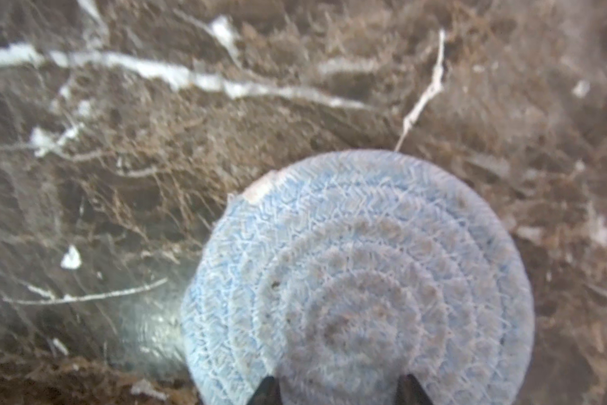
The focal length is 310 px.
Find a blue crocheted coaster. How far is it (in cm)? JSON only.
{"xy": [361, 280], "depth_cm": 9.2}
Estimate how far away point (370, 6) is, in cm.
8.6
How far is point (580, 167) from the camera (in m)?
0.087
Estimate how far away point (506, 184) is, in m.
0.090
